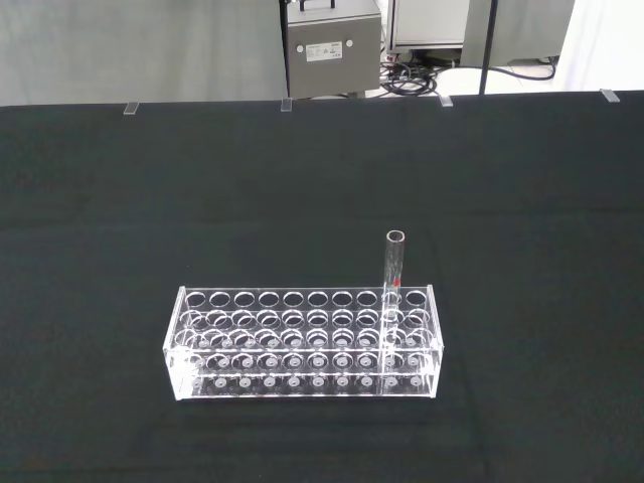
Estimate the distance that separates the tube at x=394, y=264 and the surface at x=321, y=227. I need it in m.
~0.257 meters
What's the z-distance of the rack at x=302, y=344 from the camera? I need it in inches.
Close to 23.9 inches.
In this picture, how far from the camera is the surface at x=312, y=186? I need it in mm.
863 millimeters from the camera.
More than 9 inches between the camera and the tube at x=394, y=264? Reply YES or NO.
YES
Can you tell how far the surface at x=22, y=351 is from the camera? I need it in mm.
I'd estimate 640 millimeters.
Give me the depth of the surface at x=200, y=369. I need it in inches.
Roughly 23.0 inches.
